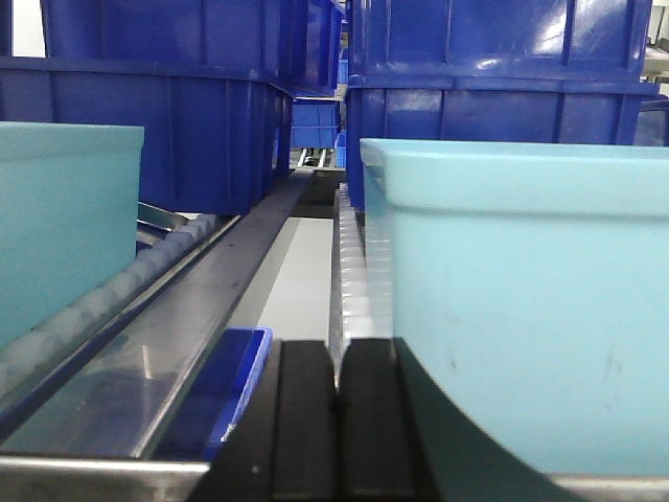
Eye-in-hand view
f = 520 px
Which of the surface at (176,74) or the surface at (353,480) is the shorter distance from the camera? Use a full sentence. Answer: In this photo, of the surface at (176,74) and the surface at (353,480), the one closer to the camera is the surface at (353,480).
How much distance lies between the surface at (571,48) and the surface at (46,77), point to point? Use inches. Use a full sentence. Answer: The distance of the surface at (571,48) from the surface at (46,77) is about 22.4 in.
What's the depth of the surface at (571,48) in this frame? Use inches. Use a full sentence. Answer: Measured from the camera, the surface at (571,48) is 22.4 in away.
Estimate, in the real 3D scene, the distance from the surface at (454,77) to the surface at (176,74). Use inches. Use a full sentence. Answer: The 3D distance between the surface at (454,77) and the surface at (176,74) comes to 12.0 in.
